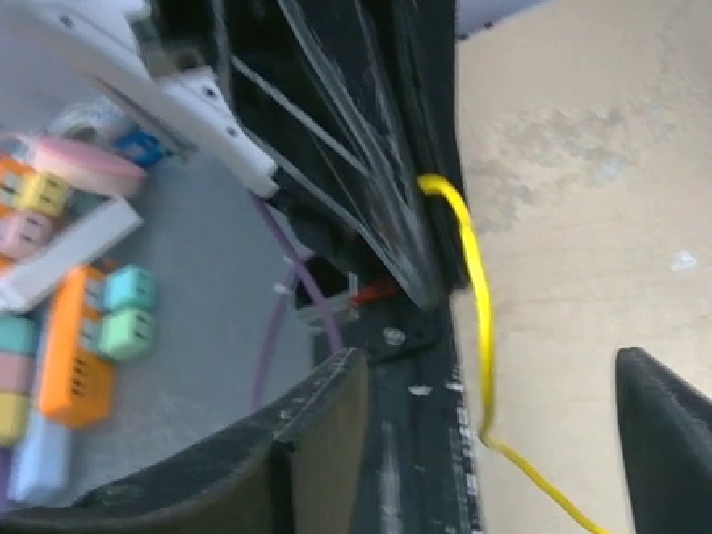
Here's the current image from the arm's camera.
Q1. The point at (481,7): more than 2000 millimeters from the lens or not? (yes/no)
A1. no

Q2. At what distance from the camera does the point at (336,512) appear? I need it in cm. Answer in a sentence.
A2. Relative to the camera, the point at (336,512) sits at a depth of 12.0 centimeters.

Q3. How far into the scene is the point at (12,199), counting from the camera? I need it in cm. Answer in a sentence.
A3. The point at (12,199) appears at a camera distance of 77.8 centimeters.

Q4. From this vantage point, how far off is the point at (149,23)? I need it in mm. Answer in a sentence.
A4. Looking through the camera, the point at (149,23) is about 194 millimeters away.

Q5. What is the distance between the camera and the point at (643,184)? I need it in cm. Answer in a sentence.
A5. In camera coordinates, the point at (643,184) has a depth of 51.0 centimeters.

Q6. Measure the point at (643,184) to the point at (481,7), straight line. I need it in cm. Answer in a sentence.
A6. From the point at (643,184) to the point at (481,7) it is 32.5 centimeters.

